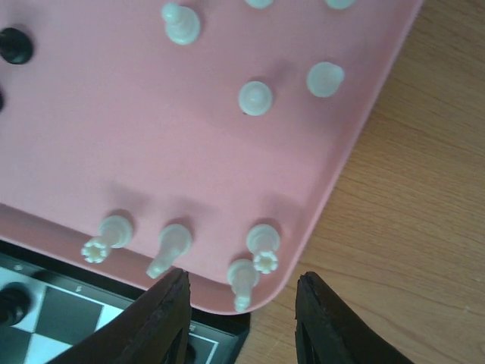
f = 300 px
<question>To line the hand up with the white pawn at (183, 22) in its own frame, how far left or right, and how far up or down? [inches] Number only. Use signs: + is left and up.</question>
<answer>+1.1, +3.1</answer>
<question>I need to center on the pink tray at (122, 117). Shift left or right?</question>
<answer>left</answer>
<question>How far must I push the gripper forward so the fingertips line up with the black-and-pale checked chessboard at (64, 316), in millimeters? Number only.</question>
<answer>38</answer>
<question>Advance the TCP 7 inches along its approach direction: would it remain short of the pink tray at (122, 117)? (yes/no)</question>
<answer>No</answer>
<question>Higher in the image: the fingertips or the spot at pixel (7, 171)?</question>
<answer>The spot at pixel (7, 171)</answer>
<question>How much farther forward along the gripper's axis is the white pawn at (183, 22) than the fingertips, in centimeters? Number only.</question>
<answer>7.6</answer>
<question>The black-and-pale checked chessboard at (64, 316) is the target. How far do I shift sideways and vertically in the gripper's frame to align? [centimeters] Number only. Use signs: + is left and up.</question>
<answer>+9.7, -6.2</answer>
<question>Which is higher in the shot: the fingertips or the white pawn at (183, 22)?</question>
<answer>The white pawn at (183, 22)</answer>
